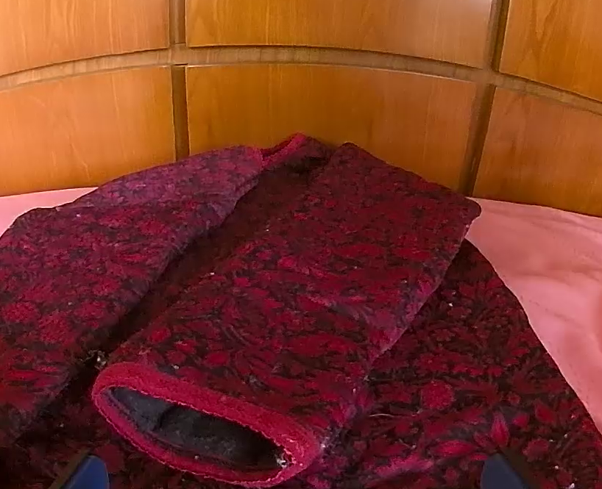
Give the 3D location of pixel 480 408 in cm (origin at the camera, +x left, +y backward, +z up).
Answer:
(-9.0, -20.3, -7.8)

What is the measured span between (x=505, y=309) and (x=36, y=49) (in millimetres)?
624

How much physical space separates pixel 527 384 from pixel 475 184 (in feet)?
1.470

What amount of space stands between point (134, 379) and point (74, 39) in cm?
53.7

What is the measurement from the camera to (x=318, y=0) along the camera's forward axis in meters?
0.492

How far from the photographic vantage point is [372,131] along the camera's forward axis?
0.577 metres

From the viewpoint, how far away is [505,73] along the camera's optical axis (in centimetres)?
52.5

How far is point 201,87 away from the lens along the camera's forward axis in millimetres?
549

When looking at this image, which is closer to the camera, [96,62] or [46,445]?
[46,445]

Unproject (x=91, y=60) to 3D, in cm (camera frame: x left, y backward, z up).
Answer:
(26.8, -52.4, 25.4)

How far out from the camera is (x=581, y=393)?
9.99 inches

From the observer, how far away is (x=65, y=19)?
0.490 meters

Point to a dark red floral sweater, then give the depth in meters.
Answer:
[441,426], 0.193 meters

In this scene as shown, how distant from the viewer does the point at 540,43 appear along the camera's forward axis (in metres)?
0.498

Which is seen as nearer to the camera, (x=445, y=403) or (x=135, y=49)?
(x=445, y=403)

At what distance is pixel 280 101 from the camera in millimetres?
562

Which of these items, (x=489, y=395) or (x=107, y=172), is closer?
(x=489, y=395)
